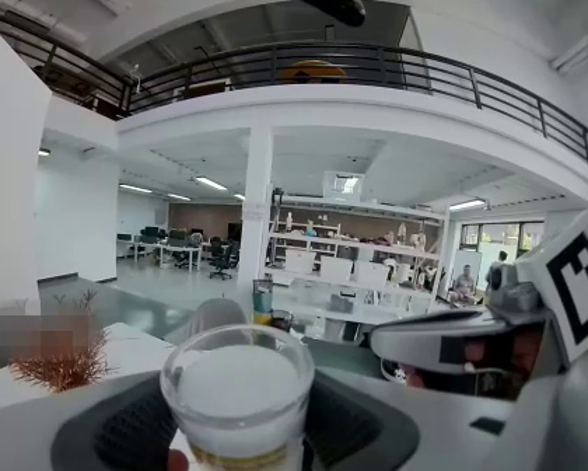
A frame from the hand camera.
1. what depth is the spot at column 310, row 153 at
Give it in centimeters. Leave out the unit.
353.4
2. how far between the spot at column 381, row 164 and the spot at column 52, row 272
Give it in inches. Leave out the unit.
238.8
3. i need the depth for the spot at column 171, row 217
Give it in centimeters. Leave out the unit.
573.9
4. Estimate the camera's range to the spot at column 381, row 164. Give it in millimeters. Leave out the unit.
3317
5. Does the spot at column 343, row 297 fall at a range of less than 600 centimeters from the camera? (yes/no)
Yes.
